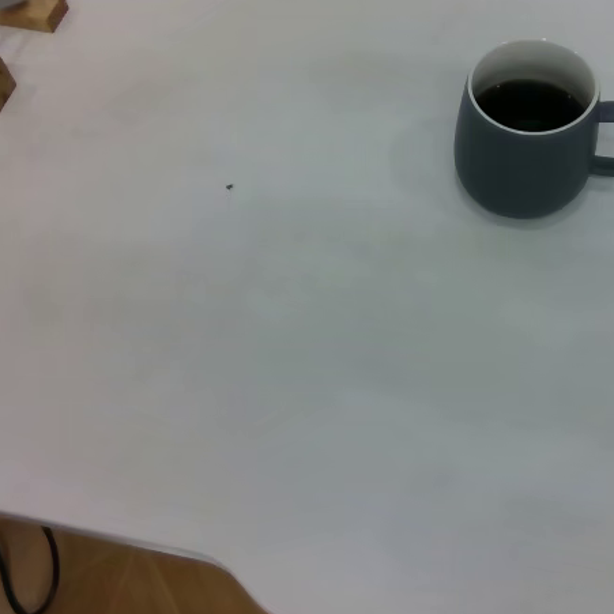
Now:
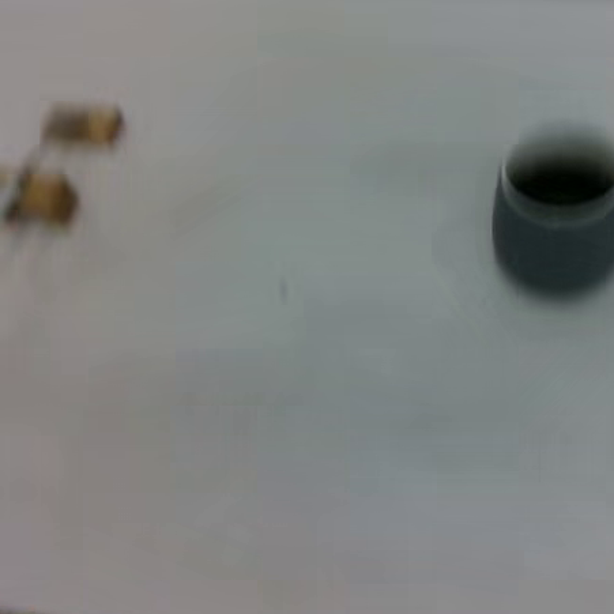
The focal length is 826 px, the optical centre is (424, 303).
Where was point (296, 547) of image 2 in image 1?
[236, 460]
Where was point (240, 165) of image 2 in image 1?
[191, 61]
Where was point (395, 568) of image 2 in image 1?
[337, 484]
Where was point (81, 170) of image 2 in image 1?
[17, 53]
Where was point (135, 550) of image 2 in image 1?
[66, 455]
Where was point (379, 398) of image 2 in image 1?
[329, 313]
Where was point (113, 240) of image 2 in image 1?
[51, 132]
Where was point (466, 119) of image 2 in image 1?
[434, 29]
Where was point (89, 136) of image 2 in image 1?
[28, 22]
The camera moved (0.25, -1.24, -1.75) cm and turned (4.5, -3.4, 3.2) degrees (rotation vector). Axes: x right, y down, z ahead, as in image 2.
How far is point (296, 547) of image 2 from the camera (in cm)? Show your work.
In image 1: (236, 460)
Lens distortion: small
Without the rotation = (236, 460) rotated by (-4.5, 3.4, -3.2) degrees = (295, 535)
Shift in y = 535 − 547 = -12 px
Pixels from centre = 535 − 303 = 232 px
Depth = (focal length × move down − pixels from centre × move ahead) ÷ shift = (826 × (-1.24) − 232 × (-1.75)) ÷ (-12) = (-1024.24 − (-406)) ÷ (-12) = -618.24 ÷ (-12) = 51.5 cm
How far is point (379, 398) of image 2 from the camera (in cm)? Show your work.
In image 1: (329, 313)
Lens distortion: small
Without the rotation = (329, 313) rotated by (-4.5, 3.4, -3.2) degrees = (381, 382)
Shift in y = 382 − 398 = -16 px
Pixels from centre = 382 − 303 = 79 px
Depth = (focal length × move down − pixels from centre × move ahead) ÷ shift = (826 × (-1.24) − 79 × (-1.75)) ÷ (-16) = (-1024.24 − (-138.25)) ÷ (-16) = -885.99 ÷ (-16) = 55.4 cm
